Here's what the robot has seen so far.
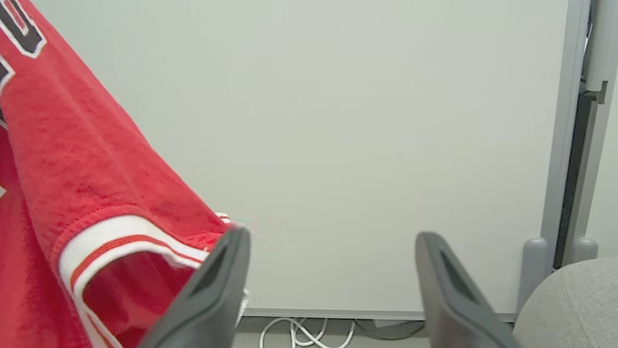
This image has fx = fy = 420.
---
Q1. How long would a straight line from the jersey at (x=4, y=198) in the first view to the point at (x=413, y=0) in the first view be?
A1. 23.1 inches.

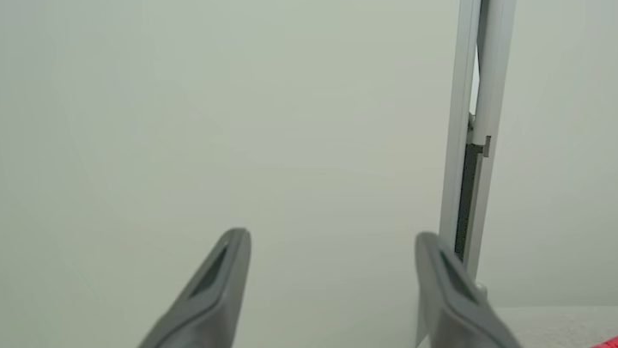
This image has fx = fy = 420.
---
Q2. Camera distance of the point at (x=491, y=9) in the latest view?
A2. 24.0 inches.

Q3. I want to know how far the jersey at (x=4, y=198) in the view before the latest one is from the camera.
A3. 7.3 inches.

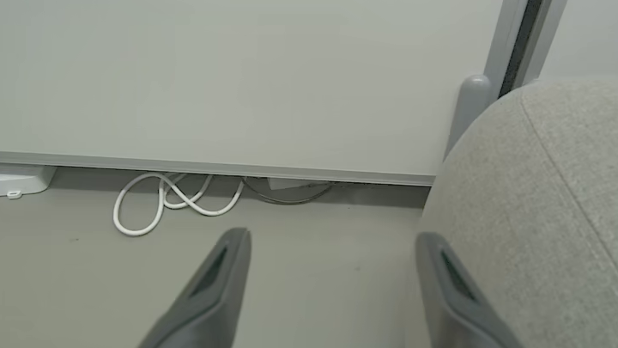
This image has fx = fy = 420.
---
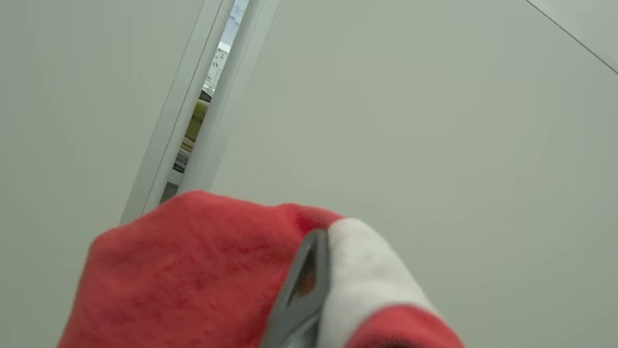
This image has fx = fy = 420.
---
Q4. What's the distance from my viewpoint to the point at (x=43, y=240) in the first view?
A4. 6.7 inches.

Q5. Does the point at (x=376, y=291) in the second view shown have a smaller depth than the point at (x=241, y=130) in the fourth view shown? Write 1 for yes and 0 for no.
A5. 0

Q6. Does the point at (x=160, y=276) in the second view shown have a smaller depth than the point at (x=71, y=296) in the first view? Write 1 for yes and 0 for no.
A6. 0

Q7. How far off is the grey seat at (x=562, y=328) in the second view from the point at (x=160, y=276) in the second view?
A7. 24.4 inches.

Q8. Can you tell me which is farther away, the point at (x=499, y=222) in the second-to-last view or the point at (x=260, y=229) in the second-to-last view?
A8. The point at (x=260, y=229) in the second-to-last view.

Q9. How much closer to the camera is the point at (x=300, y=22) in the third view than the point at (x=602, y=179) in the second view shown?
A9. 4.5 inches.

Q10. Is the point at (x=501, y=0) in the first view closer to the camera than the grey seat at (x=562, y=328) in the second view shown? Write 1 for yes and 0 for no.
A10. 0

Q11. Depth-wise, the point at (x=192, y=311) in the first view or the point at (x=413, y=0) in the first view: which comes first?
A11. The point at (x=192, y=311) in the first view.

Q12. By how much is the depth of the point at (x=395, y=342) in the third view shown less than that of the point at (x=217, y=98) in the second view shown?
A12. 6.5 inches.

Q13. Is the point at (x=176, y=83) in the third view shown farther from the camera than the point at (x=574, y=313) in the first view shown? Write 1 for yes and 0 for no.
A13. 1

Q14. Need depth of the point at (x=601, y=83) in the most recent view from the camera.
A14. 32.2 inches.

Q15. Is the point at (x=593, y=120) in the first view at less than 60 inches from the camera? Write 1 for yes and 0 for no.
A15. 1

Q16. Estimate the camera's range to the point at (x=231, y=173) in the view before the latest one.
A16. 26.5 inches.

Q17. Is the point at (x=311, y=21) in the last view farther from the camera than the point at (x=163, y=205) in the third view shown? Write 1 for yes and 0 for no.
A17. 0

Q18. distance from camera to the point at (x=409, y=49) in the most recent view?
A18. 24.7 inches.

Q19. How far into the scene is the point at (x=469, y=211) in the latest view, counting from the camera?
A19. 26.9 inches.

